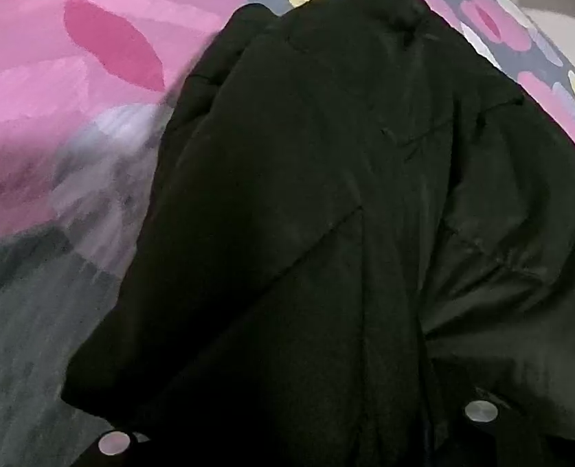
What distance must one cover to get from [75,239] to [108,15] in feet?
0.402

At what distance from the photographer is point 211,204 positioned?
98 millimetres

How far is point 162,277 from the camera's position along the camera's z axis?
91mm

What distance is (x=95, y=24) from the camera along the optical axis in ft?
0.564

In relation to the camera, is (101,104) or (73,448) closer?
(73,448)

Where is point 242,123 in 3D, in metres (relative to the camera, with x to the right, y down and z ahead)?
(-0.012, -0.028, 0.108)

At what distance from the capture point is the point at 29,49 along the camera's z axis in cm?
14.9

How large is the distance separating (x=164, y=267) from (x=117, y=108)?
96 mm

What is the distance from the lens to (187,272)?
0.091 m

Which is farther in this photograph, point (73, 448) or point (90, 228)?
point (90, 228)

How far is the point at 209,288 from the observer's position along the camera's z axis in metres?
0.090

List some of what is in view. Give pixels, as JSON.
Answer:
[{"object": "black jacket", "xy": [398, 229]}]

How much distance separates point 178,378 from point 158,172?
0.084 metres

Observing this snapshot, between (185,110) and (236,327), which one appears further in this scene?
(185,110)

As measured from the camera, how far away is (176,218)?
97 mm

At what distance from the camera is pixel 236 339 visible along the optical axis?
3.39 inches

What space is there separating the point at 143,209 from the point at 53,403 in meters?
0.072

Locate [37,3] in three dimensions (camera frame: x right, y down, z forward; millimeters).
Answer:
(-132, -112, 162)
